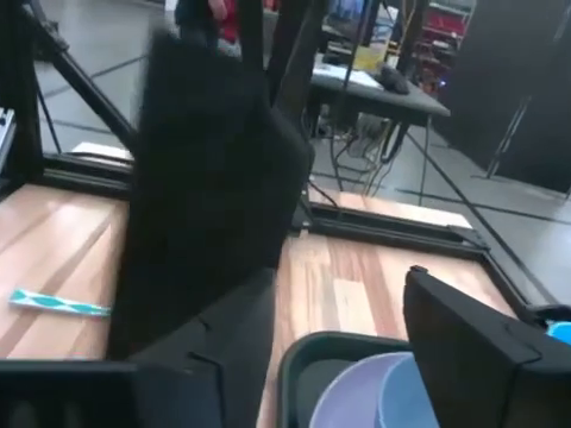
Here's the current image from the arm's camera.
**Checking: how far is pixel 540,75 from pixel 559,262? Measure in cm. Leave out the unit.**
187.3

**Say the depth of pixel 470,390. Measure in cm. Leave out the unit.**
7.0

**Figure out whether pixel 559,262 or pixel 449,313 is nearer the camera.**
pixel 449,313

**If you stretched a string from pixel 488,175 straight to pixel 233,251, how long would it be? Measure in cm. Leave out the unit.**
442.1

